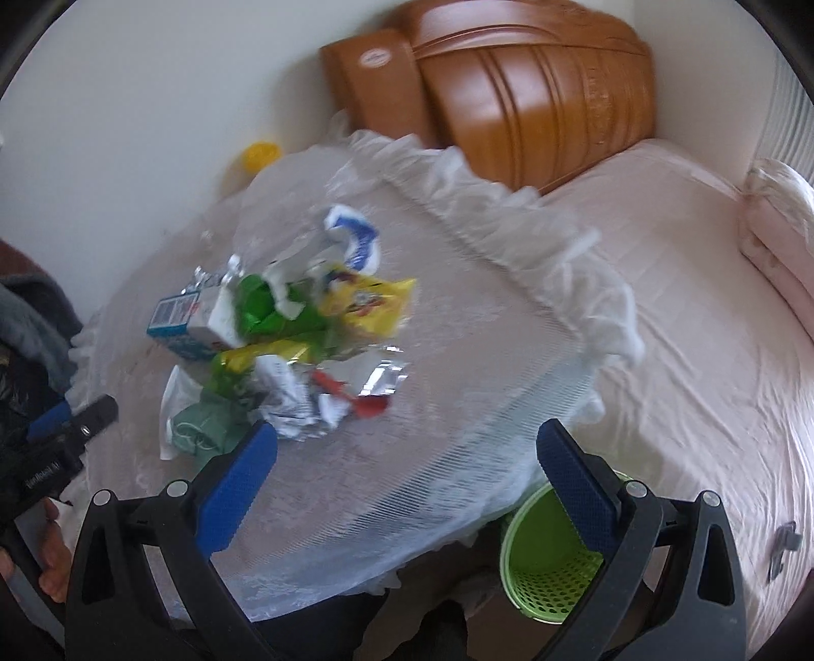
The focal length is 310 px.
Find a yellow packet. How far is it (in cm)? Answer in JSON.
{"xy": [371, 306], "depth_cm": 23.4}
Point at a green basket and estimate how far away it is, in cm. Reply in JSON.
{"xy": [547, 565], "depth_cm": 48.6}
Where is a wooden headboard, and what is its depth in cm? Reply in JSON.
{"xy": [541, 88], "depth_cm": 51.9}
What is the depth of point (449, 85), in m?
0.45
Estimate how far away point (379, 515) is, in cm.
18.6
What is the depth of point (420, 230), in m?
0.31
